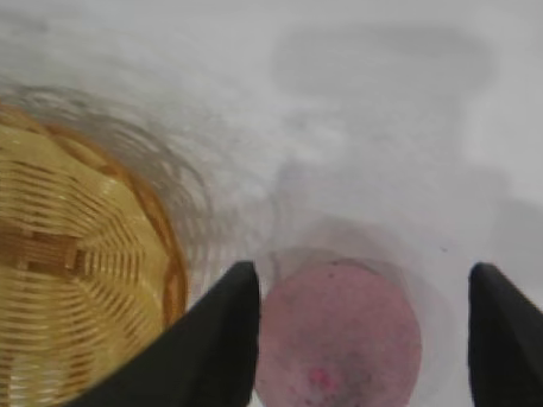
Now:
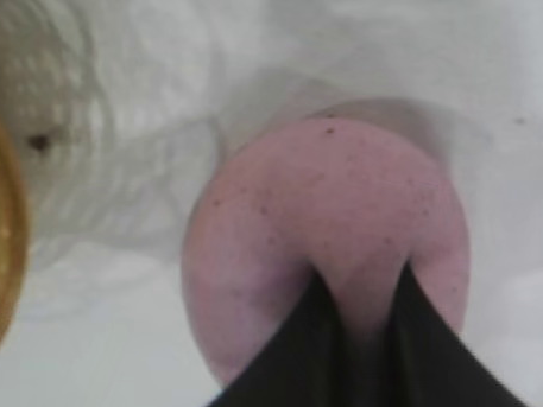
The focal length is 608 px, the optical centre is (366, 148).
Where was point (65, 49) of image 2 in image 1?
[198, 217]
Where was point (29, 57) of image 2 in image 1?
[179, 222]
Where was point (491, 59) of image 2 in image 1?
[423, 216]
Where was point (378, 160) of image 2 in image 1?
[362, 271]
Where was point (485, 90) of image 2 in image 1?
[422, 233]
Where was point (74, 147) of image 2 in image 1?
[195, 272]
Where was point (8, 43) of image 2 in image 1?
[170, 215]
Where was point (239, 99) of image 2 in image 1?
[287, 241]
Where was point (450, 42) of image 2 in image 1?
[400, 207]
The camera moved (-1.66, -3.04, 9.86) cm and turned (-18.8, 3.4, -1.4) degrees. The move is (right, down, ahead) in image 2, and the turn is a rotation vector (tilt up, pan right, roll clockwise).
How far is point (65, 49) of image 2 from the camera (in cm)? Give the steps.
Match in image 1: (198, 217)
Lens distortion: small
Corrected for the turn = (198, 217) rotated by (18.8, -3.4, 1.4) degrees = (155, 10)
Parallax in x = 155 - 65 = 90 px
Pixels from centre = 155 - 366 = -211 px
Depth = (focal length · move right - pixels from centre · move ahead) / parallax = (608 · (-1.66) - (-211) · 9.86) / 90 = (-1009.28 - (-2080.46)) / 90 = 1071.18 / 90 = 11.9 cm
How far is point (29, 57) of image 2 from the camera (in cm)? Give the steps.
Match in image 1: (179, 222)
Lens distortion: small
Corrected for the turn = (179, 222) rotated by (18.8, -3.4, 1.4) degrees = (136, 14)
Parallax in x = 136 - 29 = 107 px
Pixels from centre = 136 - 366 = -230 px
Depth = (focal length · move right - pixels from centre · move ahead) / parallax = (608 · (-1.66) - (-230) · 9.86) / 107 = (-1009.28 - (-2267.8)) / 107 = 1258.52 / 107 = 11.8 cm
